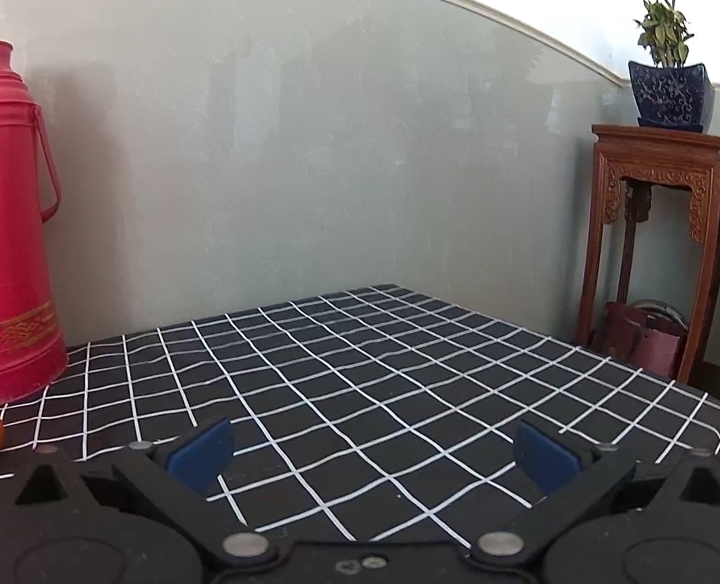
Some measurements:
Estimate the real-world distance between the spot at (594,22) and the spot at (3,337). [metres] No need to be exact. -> Approximately 1.44 m
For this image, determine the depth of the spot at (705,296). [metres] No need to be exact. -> Approximately 0.66 m
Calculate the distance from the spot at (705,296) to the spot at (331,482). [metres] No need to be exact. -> Approximately 0.83 m
